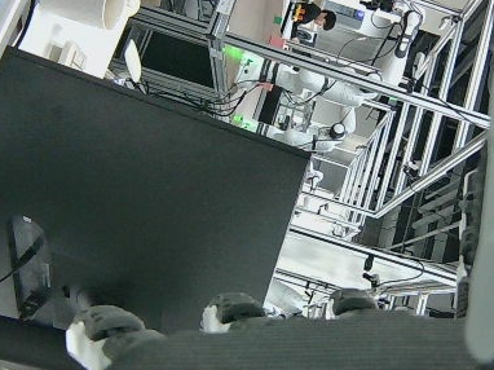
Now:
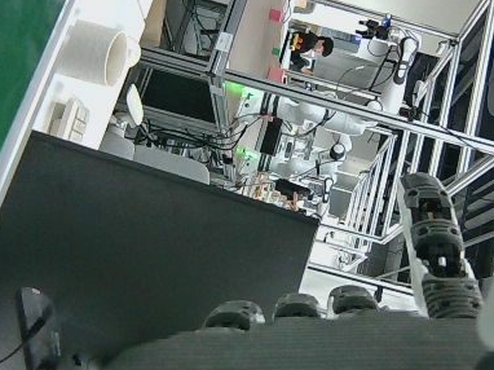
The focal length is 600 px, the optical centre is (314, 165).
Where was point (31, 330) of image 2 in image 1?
[22, 259]
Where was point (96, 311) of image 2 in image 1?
[86, 241]
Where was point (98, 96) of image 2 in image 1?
[96, 42]
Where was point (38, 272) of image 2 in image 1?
[30, 200]
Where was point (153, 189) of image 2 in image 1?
[146, 117]
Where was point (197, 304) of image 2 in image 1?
[187, 237]
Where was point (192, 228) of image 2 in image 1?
[184, 158]
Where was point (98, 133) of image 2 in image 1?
hidden
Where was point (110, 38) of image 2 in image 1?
out of view
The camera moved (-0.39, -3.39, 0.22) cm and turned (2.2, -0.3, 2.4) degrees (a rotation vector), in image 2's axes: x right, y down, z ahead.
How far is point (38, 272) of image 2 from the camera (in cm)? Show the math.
Same point in image 1: (30, 200)
Lens distortion: small
Without the rotation = (30, 200) rotated by (-2.2, 0.3, -2.4) degrees = (35, 235)
Disparity in y = 235 - 272 = -37 px
Pixels from centre = 235 - 165 = 70 px
Depth = (focal length * move down - pixels from centre * move ahead) / disparity = (600 * (-3.39) - 70 * 0.22) / (-37) = (-2034 - 15.4) / (-37) = -2049.4 / (-37) = 55.4 cm
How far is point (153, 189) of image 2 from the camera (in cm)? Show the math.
Same point in image 1: (146, 117)
Lens distortion: small
Without the rotation = (146, 117) rotated by (-2.2, 0.3, -2.4) degrees = (148, 147)
Disparity in y = 147 - 189 = -42 px
Pixels from centre = 147 - 165 = -18 px
Depth = (focal length * move down - pixels from centre * move ahead) / disparity = (600 * (-3.39) - (-18) * 0.22) / (-42) = (-2034 - (-3.96)) / (-42) = -2030.04 / (-42) = 48.3 cm
